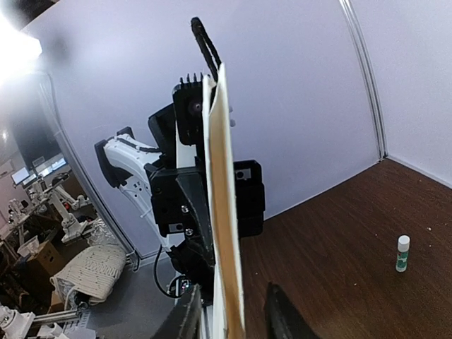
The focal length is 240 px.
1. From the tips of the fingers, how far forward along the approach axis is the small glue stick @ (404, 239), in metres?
0.210 m
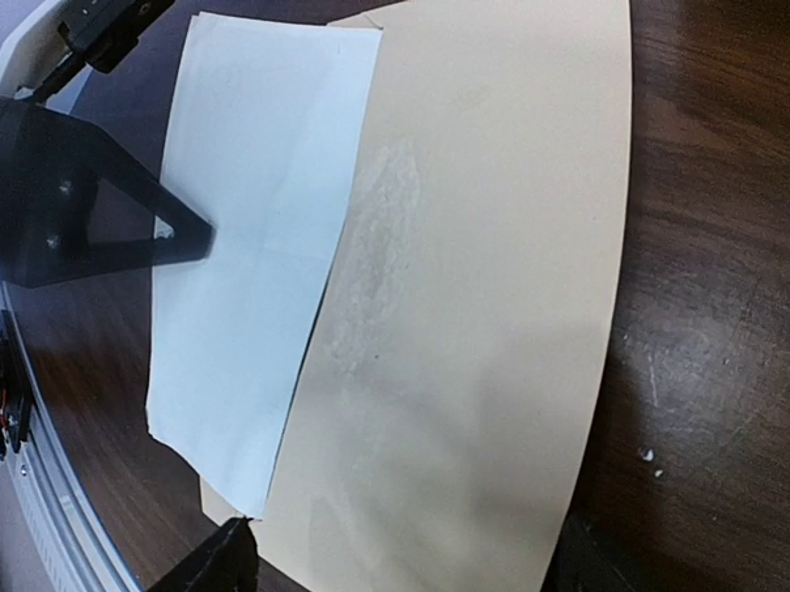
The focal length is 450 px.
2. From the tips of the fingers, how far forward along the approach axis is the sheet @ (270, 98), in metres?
0.113 m
